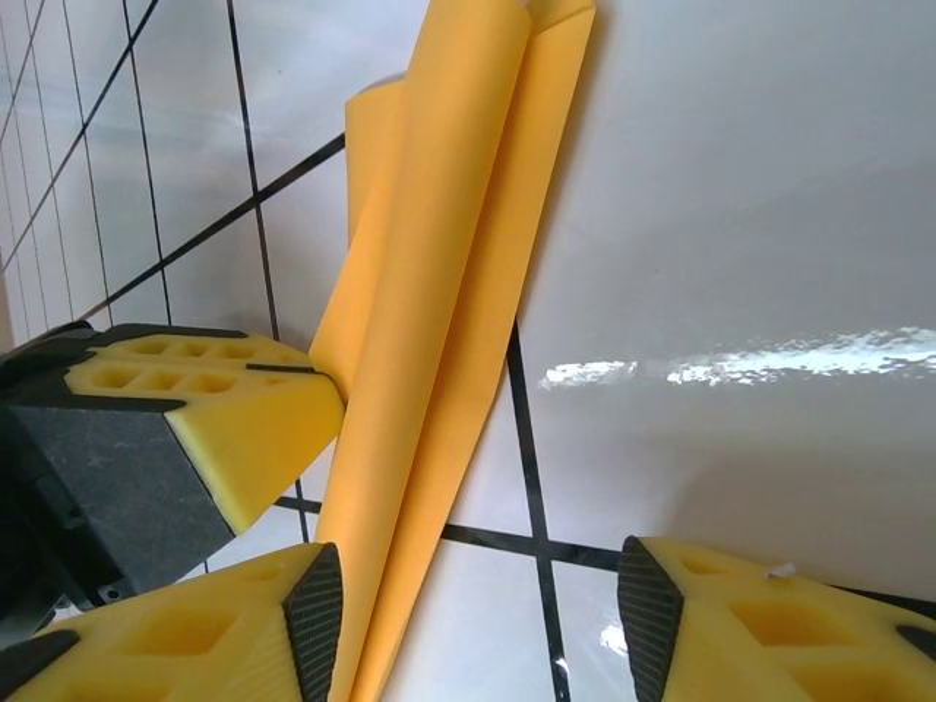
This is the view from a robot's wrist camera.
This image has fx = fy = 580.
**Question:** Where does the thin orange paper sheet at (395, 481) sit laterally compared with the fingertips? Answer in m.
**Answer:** Approximately 0.018 m to the left.

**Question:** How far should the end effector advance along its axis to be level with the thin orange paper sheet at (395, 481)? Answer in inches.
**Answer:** I'd say 1.3 in.

